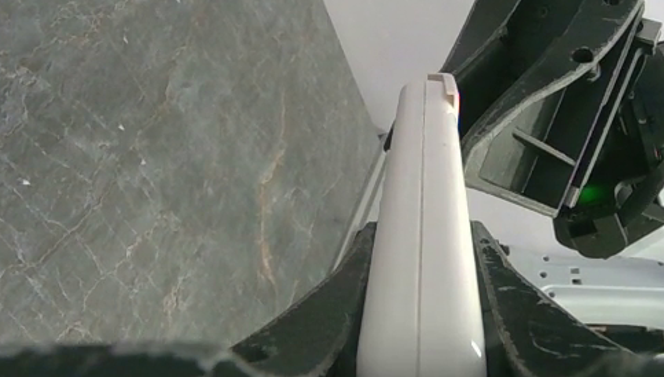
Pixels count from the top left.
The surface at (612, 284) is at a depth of 481 millimeters.
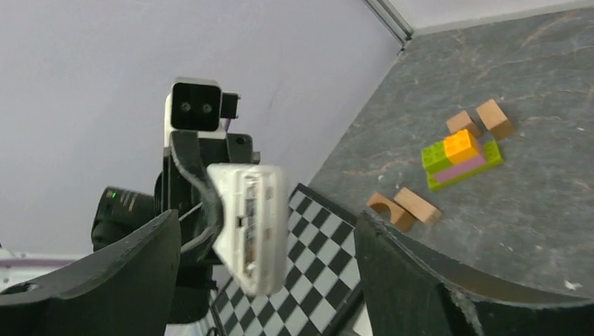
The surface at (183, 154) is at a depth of 269 millimeters.
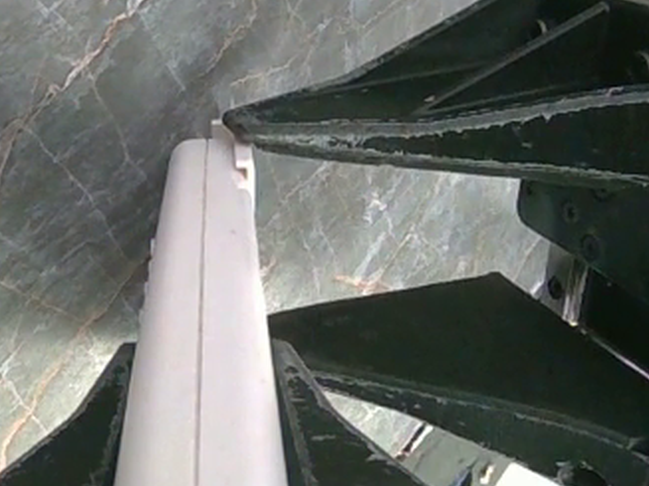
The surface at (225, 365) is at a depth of 98 millimeters.
